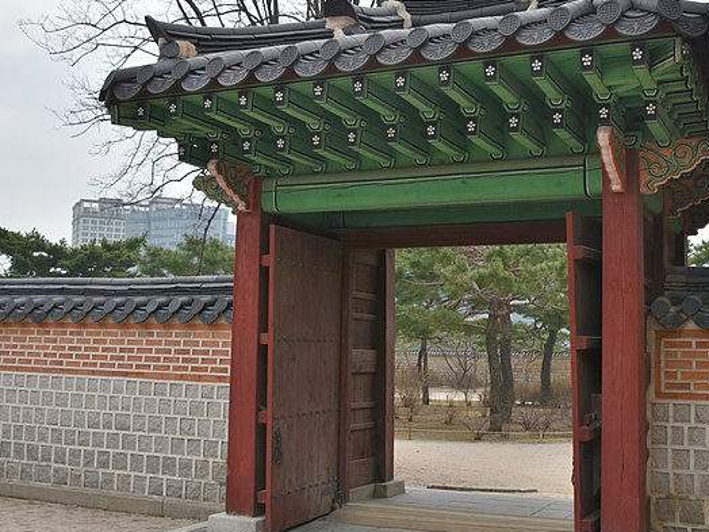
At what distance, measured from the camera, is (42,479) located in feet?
26.8

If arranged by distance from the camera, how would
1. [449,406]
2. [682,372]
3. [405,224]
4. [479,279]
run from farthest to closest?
[449,406] → [479,279] → [405,224] → [682,372]

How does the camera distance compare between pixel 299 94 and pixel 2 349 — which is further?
pixel 2 349

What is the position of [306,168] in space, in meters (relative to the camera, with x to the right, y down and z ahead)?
(-0.36, -0.72, 6.55)

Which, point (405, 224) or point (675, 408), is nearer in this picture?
point (675, 408)

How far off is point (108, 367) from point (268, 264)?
2.26 m

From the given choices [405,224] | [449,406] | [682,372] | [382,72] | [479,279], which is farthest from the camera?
[449,406]

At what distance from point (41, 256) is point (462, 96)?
63.6 ft

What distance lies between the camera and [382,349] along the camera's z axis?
8185mm

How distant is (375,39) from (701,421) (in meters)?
3.28

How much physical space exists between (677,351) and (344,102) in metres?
2.76

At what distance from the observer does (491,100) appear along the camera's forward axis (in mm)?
5355

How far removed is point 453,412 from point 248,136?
522 inches

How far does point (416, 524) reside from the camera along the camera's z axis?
6.96m

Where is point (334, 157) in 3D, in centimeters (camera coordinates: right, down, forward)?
(-14, -76, 618)

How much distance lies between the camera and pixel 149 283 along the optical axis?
26.3ft

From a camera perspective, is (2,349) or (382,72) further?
(2,349)

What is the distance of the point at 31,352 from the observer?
834 cm

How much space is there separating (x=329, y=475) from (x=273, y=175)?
8.39 feet

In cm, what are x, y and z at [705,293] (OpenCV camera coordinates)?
(239, 18, 593)

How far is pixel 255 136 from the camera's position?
6.20 m

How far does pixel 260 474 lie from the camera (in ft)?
21.6

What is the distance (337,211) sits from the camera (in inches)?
279
